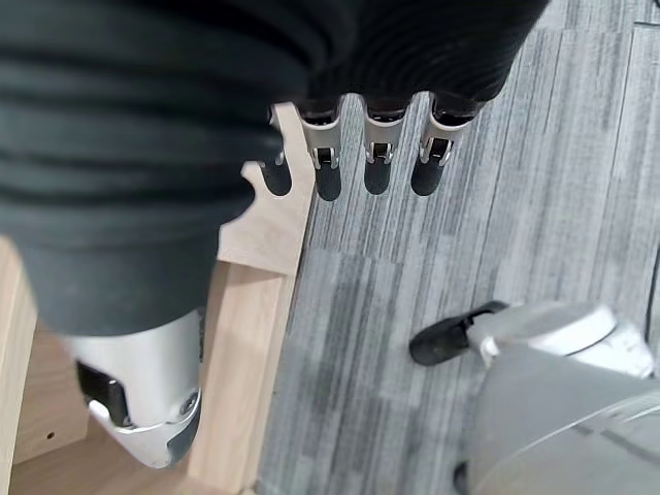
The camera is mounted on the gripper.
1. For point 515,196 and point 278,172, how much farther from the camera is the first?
42.2 centimetres
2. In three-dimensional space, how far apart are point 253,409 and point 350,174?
49.6 centimetres
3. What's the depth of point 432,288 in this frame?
60.6 centimetres
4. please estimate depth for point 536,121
58.0 centimetres
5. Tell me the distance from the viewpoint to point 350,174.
65.7 centimetres
